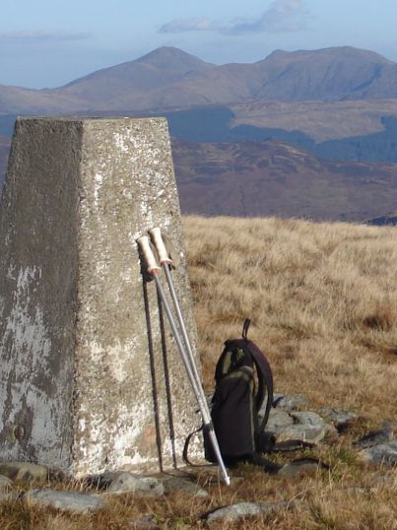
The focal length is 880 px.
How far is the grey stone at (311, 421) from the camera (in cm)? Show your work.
Endpoints: (290, 415), (332, 424)
Real size: about 31.9 cm
Size in pixels = sqrt((332 - 290)^2 + (424 - 415)^2) = 43 px
Depth = focal length * real size / size in pixels = 880 * 31.9 / 43 = 652.8 cm
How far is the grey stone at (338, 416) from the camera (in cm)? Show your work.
Endpoints: (319, 411), (356, 421)
Real size: about 29.2 cm
Size in pixels = sqrt((356 - 319)^2 + (421 - 411)^2) = 38 px
Depth = focal length * real size / size in pixels = 880 * 29.2 / 38 = 676.2 cm
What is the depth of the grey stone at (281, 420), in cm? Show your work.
Endpoints: (267, 421), (294, 421)
Real size: about 19.9 cm
Size in pixels = 294 - 267 = 27 px
Depth = focal length * real size / size in pixels = 880 * 19.9 / 27 = 648.6 cm
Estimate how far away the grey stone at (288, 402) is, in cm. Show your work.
Endpoints: (273, 402), (307, 402)
Real size: about 27.5 cm
Size in pixels = 307 - 273 = 34 px
Depth = focal length * real size / size in pixels = 880 * 27.5 / 34 = 711.8 cm
